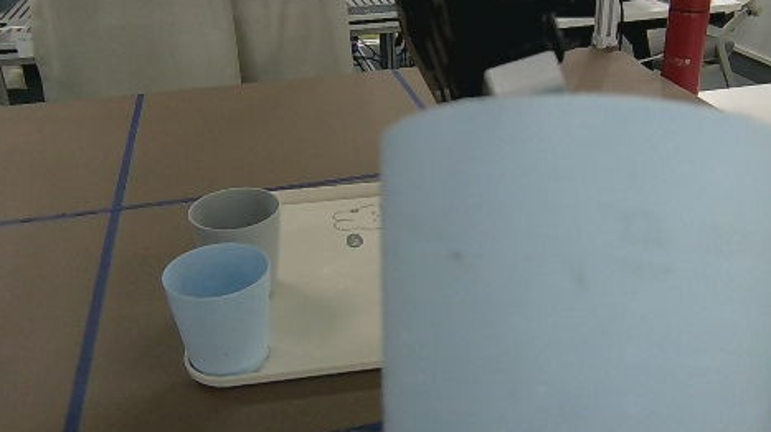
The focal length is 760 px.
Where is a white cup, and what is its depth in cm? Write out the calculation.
Location: (217, 284)
Opposite edges: (216, 244), (216, 375)
Span in pixels = 375 - 244 = 131 px
Real span ~ 9.8 cm
Depth = focal length * real span / span in pixels = 760 * 9.8 / 131 = 56.9 cm
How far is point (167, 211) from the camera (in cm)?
83.4
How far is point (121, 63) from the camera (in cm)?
169.9
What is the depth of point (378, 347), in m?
0.614
